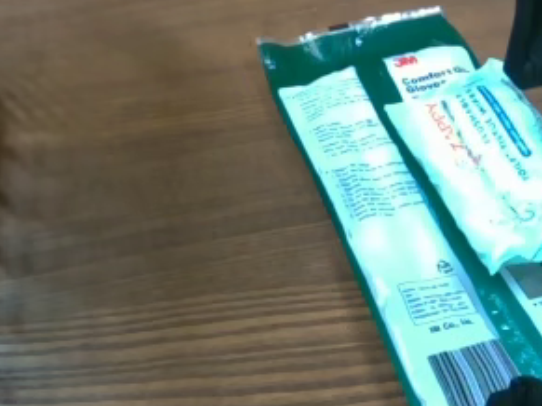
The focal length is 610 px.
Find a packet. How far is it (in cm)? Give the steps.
Position in the image: (533, 211)
Edges: (446, 200), (539, 115)
Apparent span = sqrt((539 - 446)^2 + (200 - 115)^2) = 126 px
Actual span: about 6.6 cm
Distance from the camera = focal length * actual span / apparent span = 610 * 6.6 / 126 = 32.0 cm
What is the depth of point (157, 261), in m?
0.336
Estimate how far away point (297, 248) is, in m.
0.334
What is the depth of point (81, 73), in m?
0.432
